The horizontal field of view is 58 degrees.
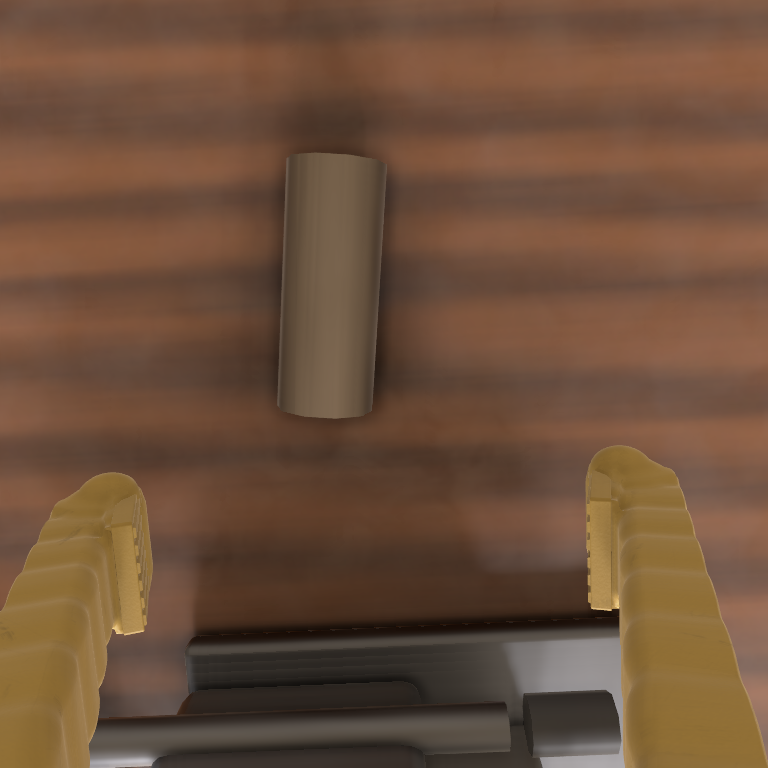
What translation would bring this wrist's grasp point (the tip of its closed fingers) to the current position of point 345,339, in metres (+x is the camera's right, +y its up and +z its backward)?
(-0.012, 0.065, -0.092)

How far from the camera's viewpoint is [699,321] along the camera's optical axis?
36.2 centimetres

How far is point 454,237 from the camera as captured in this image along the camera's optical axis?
357 mm

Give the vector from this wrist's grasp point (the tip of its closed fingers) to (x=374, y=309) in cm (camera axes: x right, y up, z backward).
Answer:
(0.1, 8.0, -10.5)

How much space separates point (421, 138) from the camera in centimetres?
34.9

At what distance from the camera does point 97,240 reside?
360mm

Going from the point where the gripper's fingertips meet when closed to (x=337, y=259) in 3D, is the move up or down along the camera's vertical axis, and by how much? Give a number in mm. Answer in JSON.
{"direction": "up", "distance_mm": 101}

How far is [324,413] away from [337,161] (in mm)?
115

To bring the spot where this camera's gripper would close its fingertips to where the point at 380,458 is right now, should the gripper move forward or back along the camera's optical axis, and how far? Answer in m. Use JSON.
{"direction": "forward", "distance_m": 0.148}

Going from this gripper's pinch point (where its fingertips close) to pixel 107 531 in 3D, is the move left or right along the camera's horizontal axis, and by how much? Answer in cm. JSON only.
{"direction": "left", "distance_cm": 7.0}

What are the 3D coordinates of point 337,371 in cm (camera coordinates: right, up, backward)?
(-2.2, 0.6, -32.2)

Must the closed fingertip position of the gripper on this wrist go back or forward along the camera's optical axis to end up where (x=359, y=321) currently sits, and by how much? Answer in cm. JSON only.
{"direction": "forward", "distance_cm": 9.5}

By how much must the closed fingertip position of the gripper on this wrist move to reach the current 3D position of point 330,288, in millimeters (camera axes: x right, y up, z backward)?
(-19, 88, -86)

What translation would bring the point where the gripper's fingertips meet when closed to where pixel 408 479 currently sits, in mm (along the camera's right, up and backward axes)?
(19, -8, -149)

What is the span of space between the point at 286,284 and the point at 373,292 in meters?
0.041

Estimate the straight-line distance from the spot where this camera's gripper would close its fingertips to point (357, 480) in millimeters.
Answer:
150

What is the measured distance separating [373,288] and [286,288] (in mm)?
41

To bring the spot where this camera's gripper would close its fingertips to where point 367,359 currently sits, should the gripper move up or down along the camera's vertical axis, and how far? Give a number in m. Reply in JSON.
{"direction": "up", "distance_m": 0.056}

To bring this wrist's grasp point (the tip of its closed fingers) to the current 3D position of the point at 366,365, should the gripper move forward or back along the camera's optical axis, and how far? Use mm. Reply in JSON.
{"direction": "forward", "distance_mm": 103}

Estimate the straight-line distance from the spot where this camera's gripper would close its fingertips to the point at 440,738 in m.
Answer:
0.155
